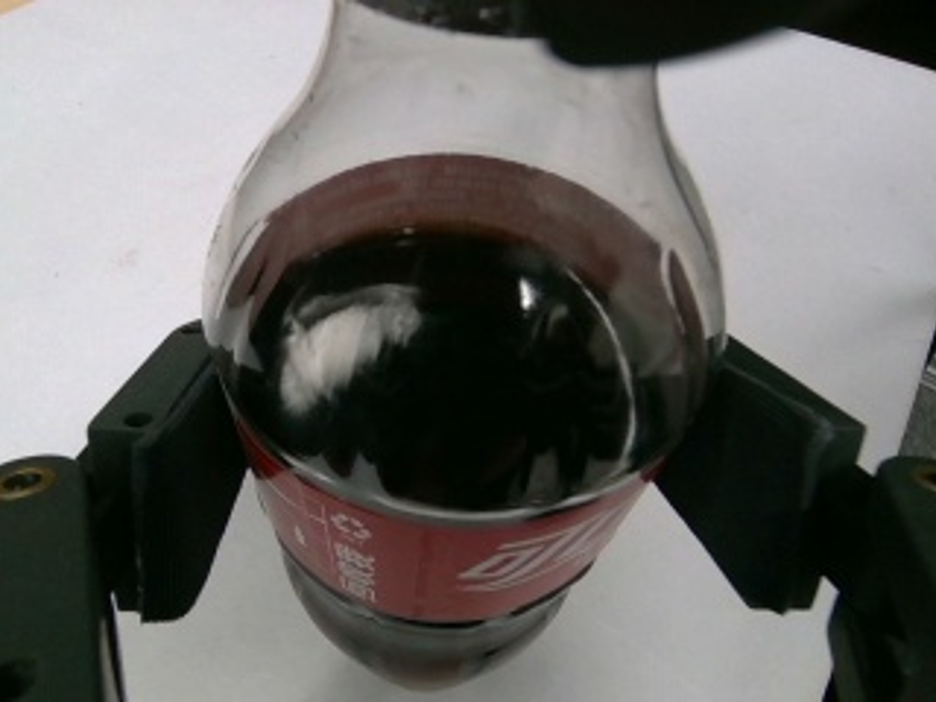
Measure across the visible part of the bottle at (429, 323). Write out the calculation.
Real span ≈ 6.0 cm
Edges: (225, 214), (669, 452)
Apparent span = √((669 - 225)² + (452 - 214)²) = 504 px
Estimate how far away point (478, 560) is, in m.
0.07
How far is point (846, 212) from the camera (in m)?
0.29
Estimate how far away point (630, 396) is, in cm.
6.9
